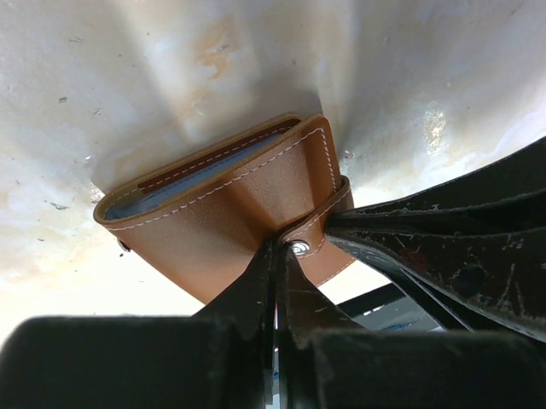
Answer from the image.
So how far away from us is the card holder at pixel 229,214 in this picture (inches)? 5.0 inches.
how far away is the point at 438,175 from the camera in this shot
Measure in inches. 7.1 inches.
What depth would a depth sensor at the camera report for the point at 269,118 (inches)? 4.7 inches.
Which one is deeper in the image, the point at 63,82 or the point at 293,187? The point at 293,187.
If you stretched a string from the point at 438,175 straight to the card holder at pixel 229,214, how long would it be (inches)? 4.4 inches.
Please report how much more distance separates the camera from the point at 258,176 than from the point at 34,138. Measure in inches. 0.8 inches.
